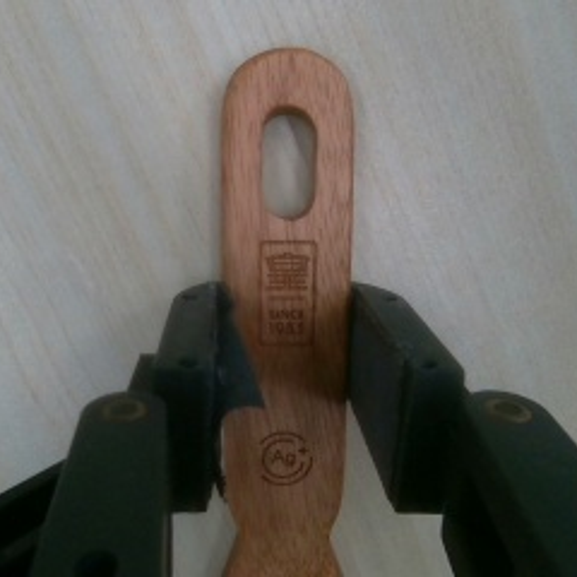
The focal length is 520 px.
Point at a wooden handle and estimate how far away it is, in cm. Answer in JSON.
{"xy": [287, 277], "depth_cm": 8.8}
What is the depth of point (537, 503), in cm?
5.3
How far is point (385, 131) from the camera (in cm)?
10.5
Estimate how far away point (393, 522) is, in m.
0.124
